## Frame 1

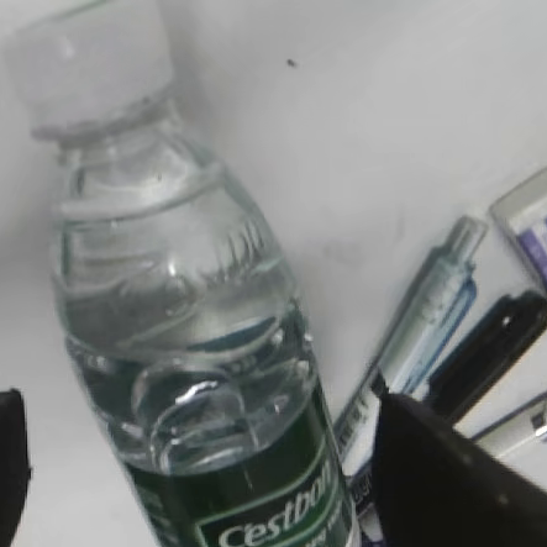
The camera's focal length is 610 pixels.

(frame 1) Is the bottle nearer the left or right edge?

Left

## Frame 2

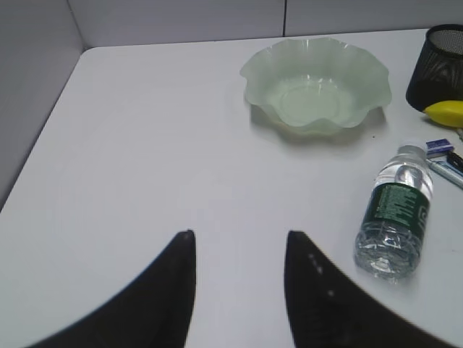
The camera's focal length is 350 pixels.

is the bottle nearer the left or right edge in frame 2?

Right

